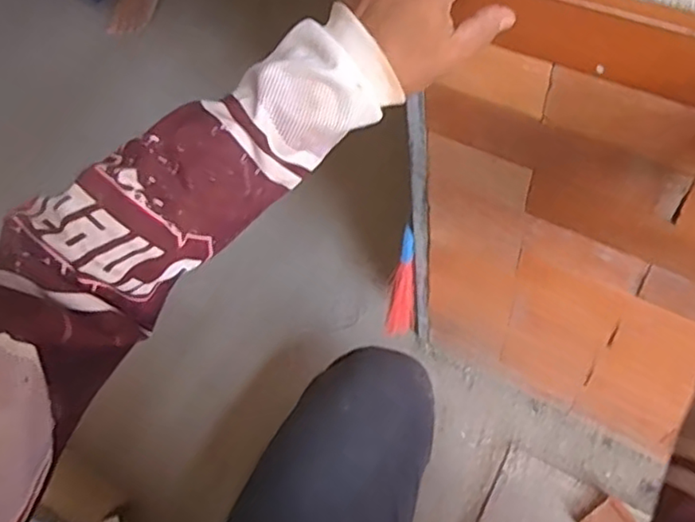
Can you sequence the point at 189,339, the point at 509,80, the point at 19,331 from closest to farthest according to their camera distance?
the point at 19,331 → the point at 509,80 → the point at 189,339

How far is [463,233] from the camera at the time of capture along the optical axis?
702 mm

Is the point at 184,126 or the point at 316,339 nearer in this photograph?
the point at 184,126

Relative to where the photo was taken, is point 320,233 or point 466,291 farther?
point 320,233

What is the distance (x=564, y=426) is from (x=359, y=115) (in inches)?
28.30

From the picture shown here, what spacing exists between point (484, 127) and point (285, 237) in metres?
0.59

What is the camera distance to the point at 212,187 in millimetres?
378

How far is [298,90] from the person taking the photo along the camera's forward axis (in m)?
0.38

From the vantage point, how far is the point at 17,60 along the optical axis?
1.61 meters

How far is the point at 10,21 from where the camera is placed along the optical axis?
156.9 centimetres

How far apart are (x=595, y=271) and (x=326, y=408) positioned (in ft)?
1.04

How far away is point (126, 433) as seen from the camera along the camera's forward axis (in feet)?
3.09

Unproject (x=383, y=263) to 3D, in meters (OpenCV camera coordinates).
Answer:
(0.063, 0.003, 1.075)

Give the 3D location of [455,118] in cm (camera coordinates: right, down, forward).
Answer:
(10.1, -13.2, 57.2)

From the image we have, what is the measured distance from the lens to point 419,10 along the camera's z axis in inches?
14.17

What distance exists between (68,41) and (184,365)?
1.01m

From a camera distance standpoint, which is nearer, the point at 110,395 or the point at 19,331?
the point at 19,331

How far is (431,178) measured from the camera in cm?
65.9

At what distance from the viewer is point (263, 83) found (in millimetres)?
375

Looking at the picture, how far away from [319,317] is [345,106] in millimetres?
729

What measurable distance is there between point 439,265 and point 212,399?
0.45 metres

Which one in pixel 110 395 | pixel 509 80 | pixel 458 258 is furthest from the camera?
pixel 110 395

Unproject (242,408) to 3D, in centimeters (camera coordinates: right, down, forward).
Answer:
(-16.5, 23.2, 101.9)
